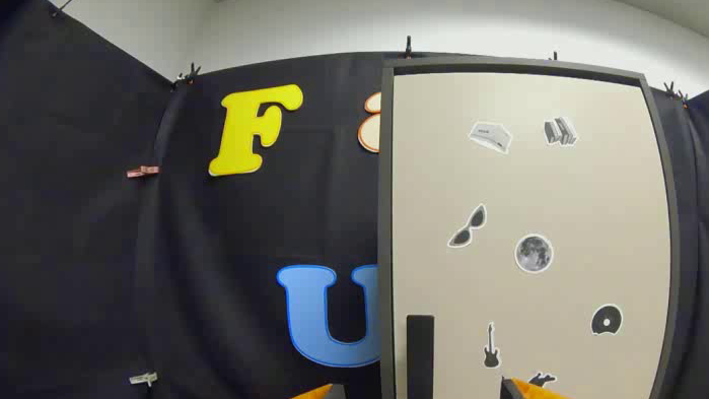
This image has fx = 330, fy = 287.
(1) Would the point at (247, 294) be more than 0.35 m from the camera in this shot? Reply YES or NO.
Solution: YES.
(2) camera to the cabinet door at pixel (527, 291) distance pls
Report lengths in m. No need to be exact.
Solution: 0.32 m.
